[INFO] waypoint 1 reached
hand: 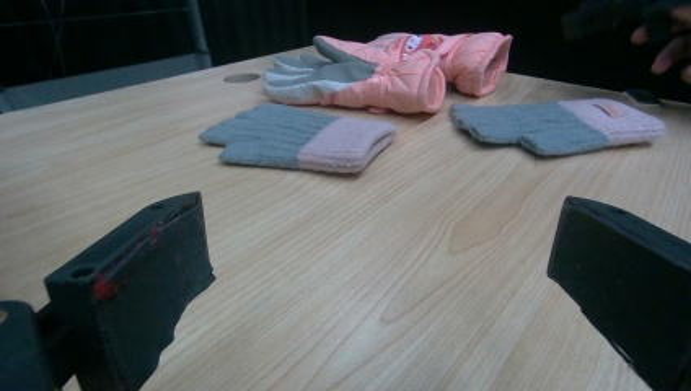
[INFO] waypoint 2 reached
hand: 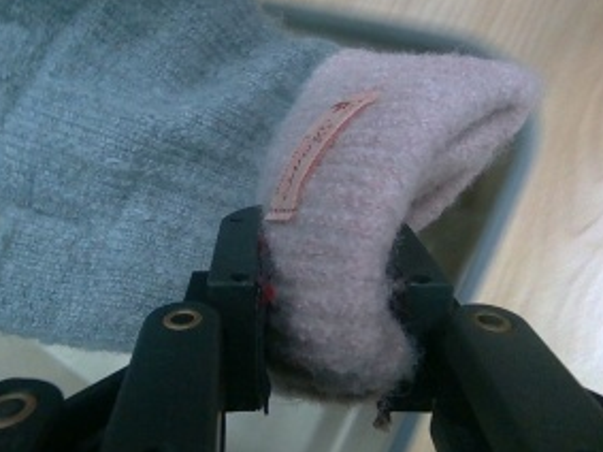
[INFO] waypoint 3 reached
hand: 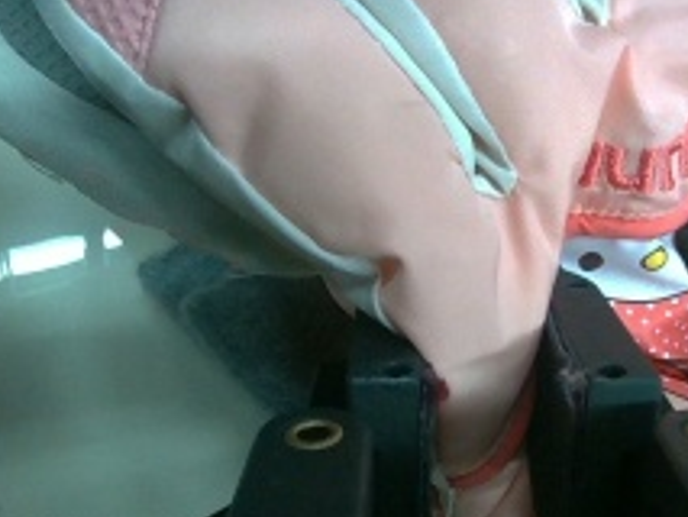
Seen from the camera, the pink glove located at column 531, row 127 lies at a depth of 3.0 inches.
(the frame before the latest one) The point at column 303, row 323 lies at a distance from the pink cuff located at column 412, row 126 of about 1.8 inches.
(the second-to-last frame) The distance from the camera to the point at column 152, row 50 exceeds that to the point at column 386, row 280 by 0.8 inches.
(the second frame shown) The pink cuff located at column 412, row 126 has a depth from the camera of 3.7 inches.
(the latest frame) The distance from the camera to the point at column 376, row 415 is 3.0 inches.
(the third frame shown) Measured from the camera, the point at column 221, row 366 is 6.8 inches away.
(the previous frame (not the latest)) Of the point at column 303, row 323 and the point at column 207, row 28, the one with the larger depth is the point at column 207, row 28.
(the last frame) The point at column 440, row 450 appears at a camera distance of 3.5 inches.
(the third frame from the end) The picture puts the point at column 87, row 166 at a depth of 11.0 inches.
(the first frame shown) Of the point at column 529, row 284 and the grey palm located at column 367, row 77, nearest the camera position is the point at column 529, row 284.
